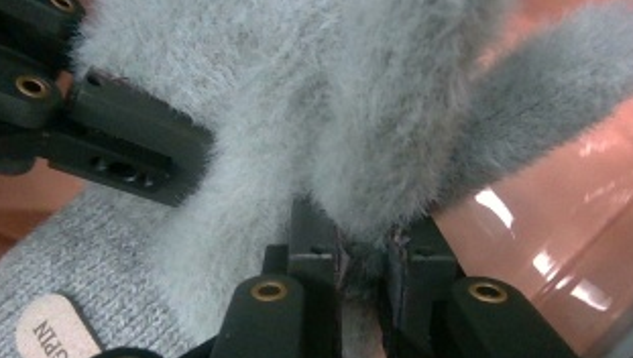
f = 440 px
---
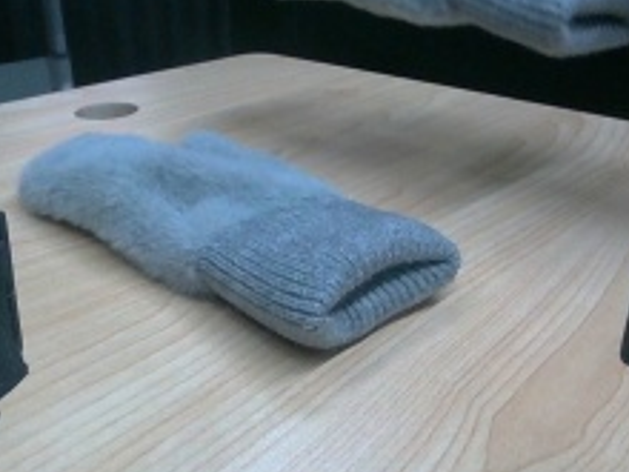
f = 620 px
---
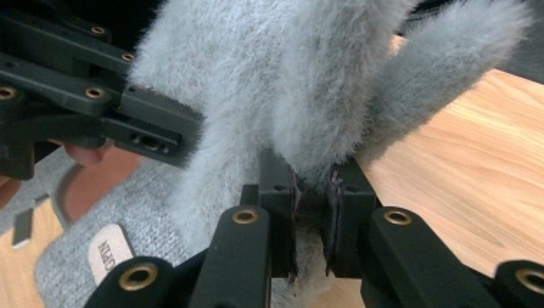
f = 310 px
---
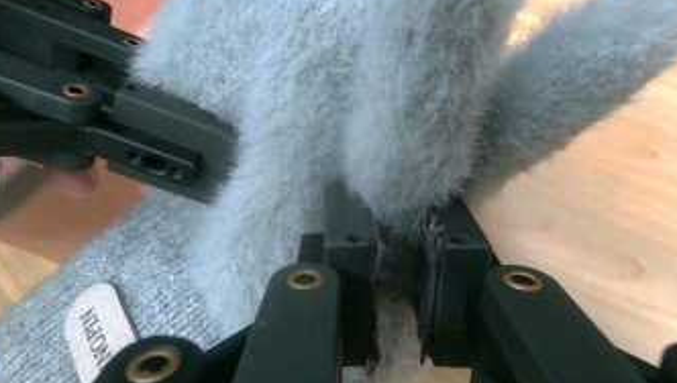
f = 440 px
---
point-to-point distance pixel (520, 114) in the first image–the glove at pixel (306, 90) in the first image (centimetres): 4.5
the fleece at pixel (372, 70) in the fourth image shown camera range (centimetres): 8.2
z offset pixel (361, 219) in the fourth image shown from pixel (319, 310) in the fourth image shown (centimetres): 2.0
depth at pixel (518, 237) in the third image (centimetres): 25.8
